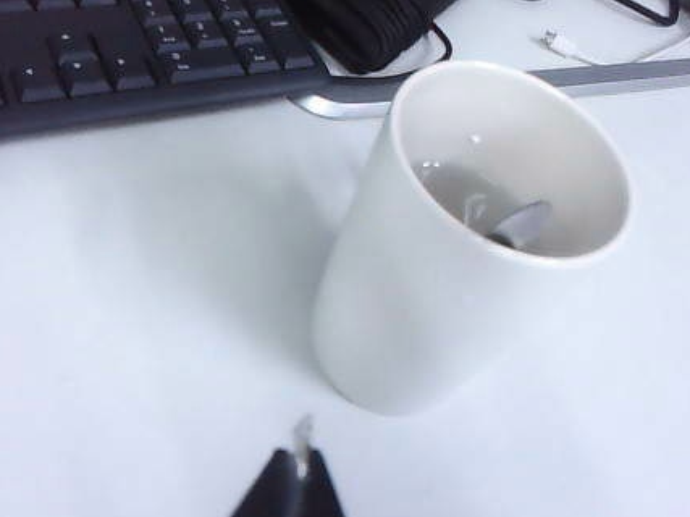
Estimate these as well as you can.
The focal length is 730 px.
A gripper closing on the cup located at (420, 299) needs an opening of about 0.065m.
